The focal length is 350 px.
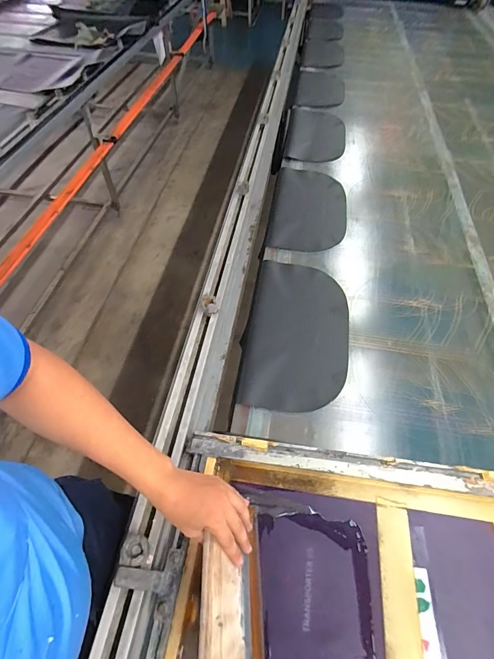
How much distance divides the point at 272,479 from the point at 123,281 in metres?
1.493

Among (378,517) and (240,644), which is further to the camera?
(378,517)

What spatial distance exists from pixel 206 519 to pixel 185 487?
0.047 meters

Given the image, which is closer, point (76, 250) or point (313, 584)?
point (313, 584)

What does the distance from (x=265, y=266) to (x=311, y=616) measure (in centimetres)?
71.8

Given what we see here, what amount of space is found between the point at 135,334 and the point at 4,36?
1618 mm

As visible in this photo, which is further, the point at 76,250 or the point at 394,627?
the point at 76,250

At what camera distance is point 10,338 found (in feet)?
1.043

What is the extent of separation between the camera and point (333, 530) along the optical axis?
0.542 m

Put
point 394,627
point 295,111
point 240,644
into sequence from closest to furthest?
point 240,644 < point 394,627 < point 295,111

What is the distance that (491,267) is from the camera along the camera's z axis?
3.048 ft

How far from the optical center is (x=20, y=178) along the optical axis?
2.129 m

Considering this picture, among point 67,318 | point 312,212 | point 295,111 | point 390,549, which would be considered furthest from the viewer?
point 67,318

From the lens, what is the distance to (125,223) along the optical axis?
2.055 metres

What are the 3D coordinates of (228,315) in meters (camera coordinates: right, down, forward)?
(-0.044, -0.032, 0.813)

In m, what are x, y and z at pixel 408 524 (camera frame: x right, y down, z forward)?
(0.252, 0.303, 0.538)

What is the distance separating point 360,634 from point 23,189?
2.615 meters

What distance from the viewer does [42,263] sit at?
1.814m

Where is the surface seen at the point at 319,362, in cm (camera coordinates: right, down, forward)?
(15.7, 7.1, 74.8)

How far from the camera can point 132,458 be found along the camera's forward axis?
0.434 m

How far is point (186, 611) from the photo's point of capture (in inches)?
19.10

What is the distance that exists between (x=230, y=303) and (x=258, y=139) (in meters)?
0.777

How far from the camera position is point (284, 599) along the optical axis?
1.649 feet
